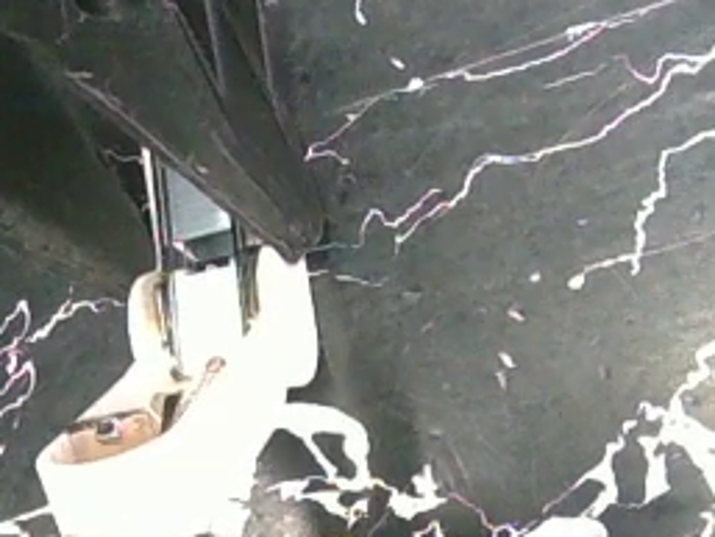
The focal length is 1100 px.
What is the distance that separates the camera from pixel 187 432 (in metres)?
0.146

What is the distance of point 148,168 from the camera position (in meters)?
0.203

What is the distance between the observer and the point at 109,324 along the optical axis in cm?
22.0

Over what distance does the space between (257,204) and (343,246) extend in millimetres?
32

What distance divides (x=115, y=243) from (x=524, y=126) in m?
0.076

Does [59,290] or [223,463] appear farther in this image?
[59,290]

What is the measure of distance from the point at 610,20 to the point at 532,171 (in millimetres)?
29

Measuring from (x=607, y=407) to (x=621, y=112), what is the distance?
0.167 ft

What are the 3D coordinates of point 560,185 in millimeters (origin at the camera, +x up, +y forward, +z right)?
(14, 203, 35)

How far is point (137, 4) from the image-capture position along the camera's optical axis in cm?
13.7

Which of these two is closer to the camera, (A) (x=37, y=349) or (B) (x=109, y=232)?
(B) (x=109, y=232)

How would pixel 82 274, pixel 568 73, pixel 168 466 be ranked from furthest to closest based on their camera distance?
pixel 568 73 → pixel 82 274 → pixel 168 466

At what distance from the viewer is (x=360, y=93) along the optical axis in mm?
216

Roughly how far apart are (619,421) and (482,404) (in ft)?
0.075

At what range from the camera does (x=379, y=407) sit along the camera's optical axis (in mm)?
203

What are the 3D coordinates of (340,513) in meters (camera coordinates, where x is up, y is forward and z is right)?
(-0.045, 0.200, -0.003)

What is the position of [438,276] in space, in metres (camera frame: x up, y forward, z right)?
(-0.002, 0.205, 0.014)

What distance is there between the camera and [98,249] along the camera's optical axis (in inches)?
7.37

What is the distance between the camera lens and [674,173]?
19.9cm

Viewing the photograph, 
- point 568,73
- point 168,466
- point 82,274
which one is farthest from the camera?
point 568,73

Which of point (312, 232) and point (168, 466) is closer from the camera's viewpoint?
point (168, 466)

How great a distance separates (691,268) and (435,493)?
2.25 inches

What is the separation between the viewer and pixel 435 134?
0.211 metres
